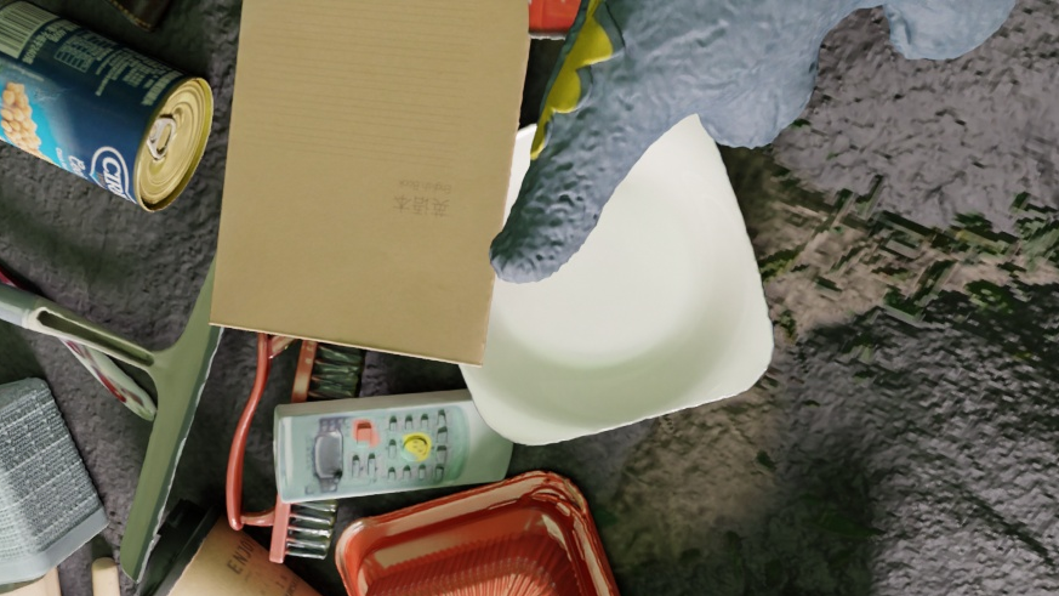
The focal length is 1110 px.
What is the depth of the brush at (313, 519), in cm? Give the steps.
Edges: (312, 341), (271, 561)
True span across the line of sight ≈ 13.2 cm
Span in the image = sqrt((312 - 271)^2 + (561 - 341)^2) = 224 px
Depth = focal length * true span / span in the image = 1110 * 13.2 / 224 = 65.4 cm
